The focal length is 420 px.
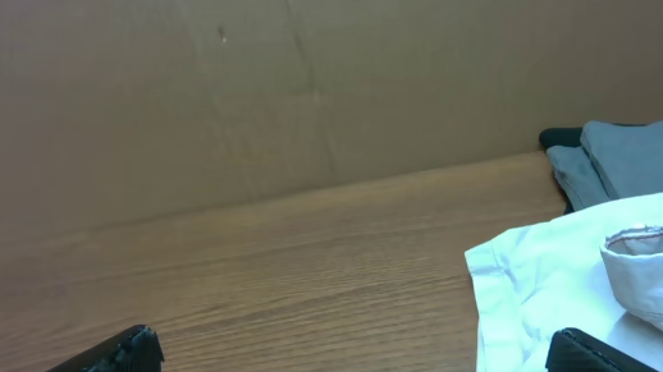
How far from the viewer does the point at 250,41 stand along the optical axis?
1.911ft

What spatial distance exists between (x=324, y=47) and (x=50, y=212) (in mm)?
553

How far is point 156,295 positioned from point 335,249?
0.215 m

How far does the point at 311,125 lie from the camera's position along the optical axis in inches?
24.67

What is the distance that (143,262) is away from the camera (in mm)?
573

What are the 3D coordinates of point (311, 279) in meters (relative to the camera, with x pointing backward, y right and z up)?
(-0.443, -0.021, -0.100)

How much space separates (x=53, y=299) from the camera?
54.3 centimetres

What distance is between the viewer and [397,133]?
2.031 ft

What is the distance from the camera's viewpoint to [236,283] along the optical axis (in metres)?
0.472

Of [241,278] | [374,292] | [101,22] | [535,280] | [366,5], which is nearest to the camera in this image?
[535,280]

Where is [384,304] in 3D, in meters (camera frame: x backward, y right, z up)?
(-0.376, 0.049, -0.109)

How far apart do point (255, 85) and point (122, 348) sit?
1.832 ft

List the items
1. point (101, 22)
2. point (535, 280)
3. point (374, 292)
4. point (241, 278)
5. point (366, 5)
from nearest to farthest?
point (535, 280) < point (374, 292) < point (241, 278) < point (366, 5) < point (101, 22)

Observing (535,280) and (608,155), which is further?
(608,155)

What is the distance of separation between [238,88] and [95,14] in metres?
0.211

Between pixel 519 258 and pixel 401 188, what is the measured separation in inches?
10.31

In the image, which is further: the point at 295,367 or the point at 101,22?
the point at 101,22

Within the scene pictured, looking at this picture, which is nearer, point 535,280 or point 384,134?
point 535,280

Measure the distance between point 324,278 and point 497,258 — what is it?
0.177 m

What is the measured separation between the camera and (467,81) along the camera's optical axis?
578 millimetres

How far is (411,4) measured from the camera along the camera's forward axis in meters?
0.544

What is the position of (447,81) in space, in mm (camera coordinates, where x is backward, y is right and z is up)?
(-580, 164, 148)

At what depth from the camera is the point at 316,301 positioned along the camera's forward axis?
1.334 feet
